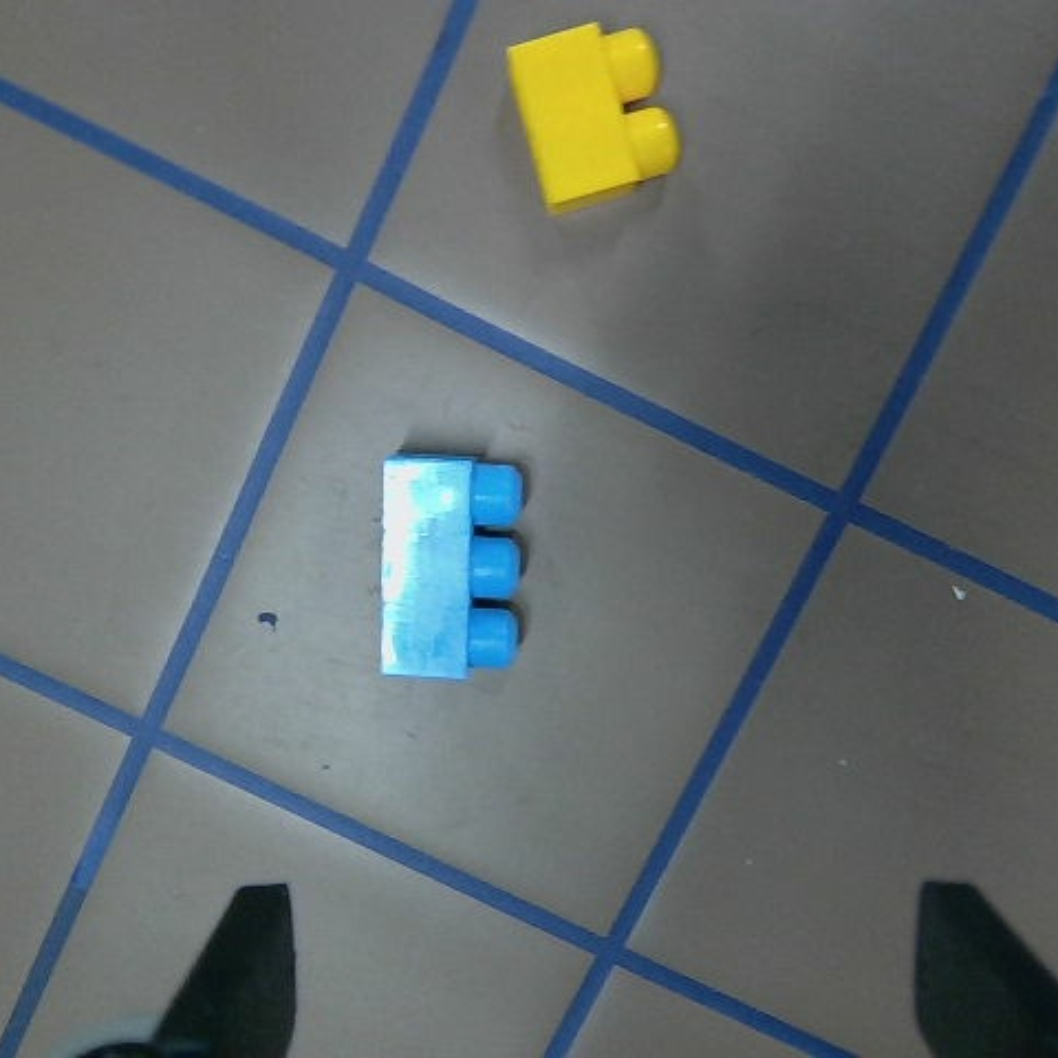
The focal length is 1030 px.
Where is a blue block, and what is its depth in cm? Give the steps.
Position in the image: (441, 563)
Opposite edges: (447, 677), (453, 457)
Size in pixels = √((453 - 447)² + (677 - 457)²) = 220 px
Actual size ≈ 9.4 cm
Distance = focal length · actual size / size in pixels = 1030 · 9.4 / 220 = 44.0 cm
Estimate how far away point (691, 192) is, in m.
0.435
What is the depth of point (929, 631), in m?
0.464
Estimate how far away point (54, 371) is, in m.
0.451
